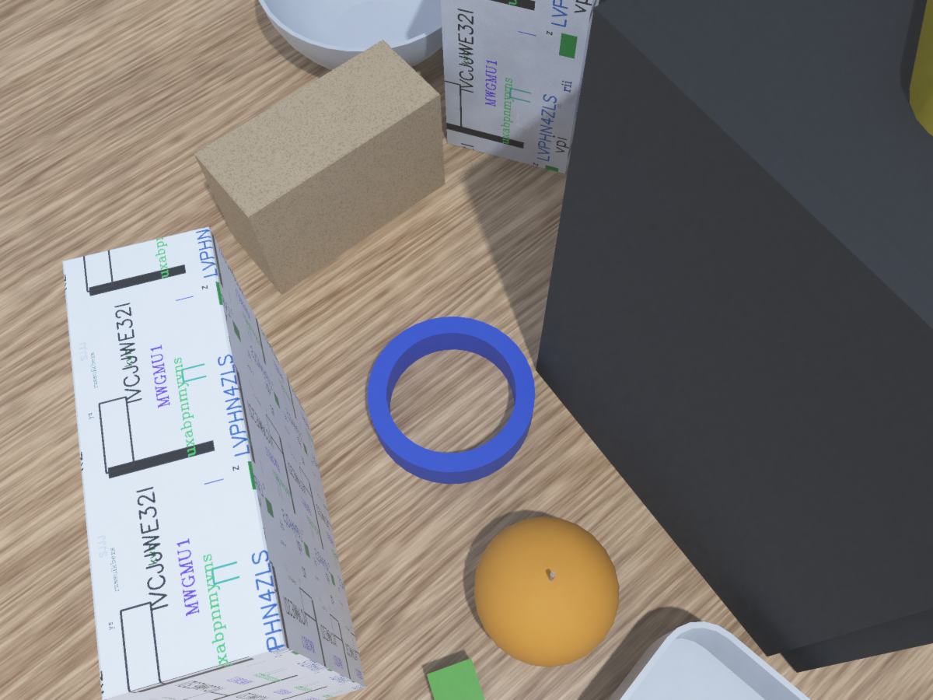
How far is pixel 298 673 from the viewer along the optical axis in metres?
0.322

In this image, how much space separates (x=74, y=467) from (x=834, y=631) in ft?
1.373

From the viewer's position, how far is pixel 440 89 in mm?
619

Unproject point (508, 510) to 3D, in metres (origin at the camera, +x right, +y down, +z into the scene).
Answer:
(0.024, 0.093, 0.486)

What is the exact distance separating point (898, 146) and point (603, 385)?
0.712 feet

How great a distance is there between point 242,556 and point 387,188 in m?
0.320

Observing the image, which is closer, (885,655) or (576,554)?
(576,554)

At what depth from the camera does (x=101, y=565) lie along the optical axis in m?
0.266

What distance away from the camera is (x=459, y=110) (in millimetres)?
561

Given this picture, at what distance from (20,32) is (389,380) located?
424 millimetres

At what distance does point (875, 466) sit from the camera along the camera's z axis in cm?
27.1

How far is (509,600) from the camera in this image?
0.404 m

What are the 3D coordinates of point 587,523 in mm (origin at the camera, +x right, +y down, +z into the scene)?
(69, 99, 482)

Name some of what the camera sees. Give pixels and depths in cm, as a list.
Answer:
- box (328,164): 48.0 cm

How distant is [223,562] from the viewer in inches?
10.47

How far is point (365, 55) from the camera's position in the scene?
20.24 inches

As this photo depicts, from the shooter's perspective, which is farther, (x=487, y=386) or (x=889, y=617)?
(x=487, y=386)

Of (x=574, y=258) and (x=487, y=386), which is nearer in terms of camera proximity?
(x=574, y=258)
